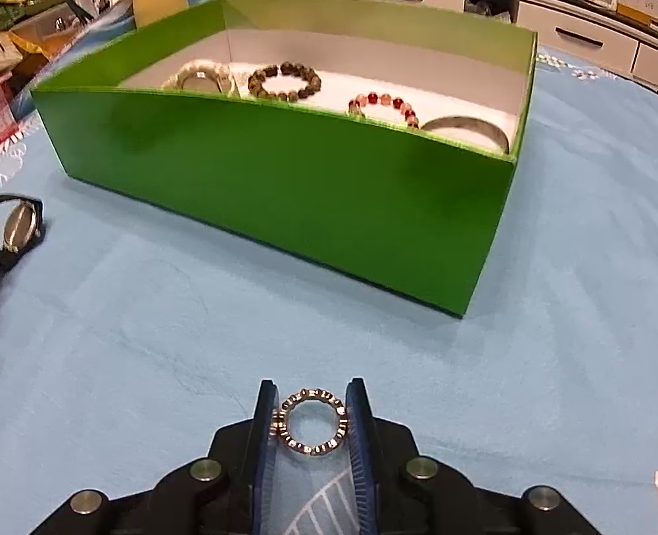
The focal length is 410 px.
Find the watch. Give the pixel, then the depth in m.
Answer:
(11, 231), 0.182 m

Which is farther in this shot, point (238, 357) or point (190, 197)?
point (190, 197)

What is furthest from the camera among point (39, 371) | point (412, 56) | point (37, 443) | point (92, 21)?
point (92, 21)

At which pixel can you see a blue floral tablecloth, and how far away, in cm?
(616, 255), 17.8 cm

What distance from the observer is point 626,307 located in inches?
6.15

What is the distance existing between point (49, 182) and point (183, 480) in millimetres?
265

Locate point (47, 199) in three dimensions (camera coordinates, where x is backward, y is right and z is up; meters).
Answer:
(-0.226, -0.192, 0.050)

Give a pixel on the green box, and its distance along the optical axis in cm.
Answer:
(294, 177), 14.5 cm

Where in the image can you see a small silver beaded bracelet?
(312, 420)

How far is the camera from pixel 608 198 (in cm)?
21.0

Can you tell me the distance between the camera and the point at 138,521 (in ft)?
0.20

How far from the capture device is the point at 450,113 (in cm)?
26.8

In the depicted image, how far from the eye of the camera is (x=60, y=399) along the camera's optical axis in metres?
0.13

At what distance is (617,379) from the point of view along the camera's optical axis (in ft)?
0.43

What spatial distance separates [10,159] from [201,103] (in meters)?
0.28

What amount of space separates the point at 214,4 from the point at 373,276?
30.3 cm

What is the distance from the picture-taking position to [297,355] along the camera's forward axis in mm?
147

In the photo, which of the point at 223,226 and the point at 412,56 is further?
the point at 412,56

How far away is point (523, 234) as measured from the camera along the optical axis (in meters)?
0.19

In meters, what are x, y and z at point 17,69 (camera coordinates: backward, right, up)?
(-0.358, -0.395, 0.263)

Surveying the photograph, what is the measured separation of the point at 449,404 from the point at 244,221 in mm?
116
